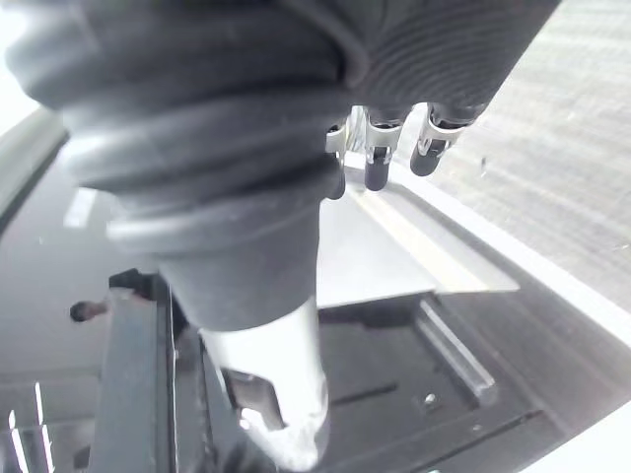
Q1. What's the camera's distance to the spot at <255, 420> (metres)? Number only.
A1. 0.086

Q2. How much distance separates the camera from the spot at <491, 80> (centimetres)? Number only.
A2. 8.6

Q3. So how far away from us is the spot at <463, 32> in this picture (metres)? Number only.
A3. 0.066

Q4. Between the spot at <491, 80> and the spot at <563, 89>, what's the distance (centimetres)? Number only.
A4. 60.9

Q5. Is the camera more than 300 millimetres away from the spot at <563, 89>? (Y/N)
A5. Y

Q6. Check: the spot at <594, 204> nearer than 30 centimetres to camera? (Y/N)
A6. N

